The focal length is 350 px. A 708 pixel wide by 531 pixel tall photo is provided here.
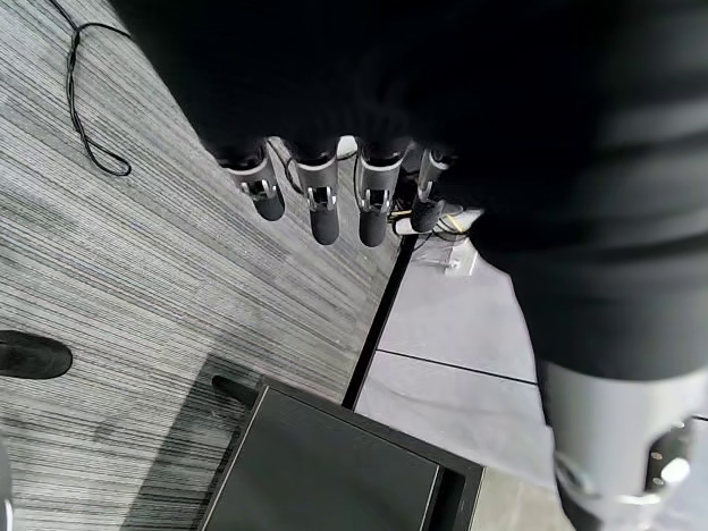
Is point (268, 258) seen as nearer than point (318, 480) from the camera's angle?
No

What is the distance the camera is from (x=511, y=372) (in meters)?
0.790

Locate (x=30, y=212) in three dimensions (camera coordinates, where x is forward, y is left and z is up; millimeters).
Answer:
(575, 508, 82)

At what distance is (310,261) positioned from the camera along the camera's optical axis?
3.187 feet

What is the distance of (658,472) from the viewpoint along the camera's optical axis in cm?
6.6

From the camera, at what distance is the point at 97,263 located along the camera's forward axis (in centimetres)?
64.0

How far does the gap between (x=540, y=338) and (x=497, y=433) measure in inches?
31.36

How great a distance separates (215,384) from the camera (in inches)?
31.83

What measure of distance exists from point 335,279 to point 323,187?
89.1cm

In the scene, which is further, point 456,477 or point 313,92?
point 456,477

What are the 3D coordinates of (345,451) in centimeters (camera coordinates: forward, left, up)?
(42.8, 1.1, -23.0)

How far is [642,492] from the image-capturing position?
6.7cm

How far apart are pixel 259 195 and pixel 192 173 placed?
0.664 m

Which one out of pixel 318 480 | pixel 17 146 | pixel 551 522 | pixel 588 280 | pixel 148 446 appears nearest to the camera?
pixel 588 280

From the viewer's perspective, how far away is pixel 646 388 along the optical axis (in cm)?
6.6

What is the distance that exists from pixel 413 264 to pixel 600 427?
1027 mm

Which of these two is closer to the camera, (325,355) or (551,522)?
(551,522)

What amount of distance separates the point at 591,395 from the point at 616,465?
0.014m

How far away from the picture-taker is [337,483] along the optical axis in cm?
41.2

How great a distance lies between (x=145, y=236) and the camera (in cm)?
69.2

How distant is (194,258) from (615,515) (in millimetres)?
792

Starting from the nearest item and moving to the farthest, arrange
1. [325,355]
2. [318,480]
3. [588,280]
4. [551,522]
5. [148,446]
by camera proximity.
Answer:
[588,280], [551,522], [318,480], [148,446], [325,355]

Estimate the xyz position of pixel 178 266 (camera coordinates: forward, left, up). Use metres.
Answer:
(0.737, 0.357, -0.002)
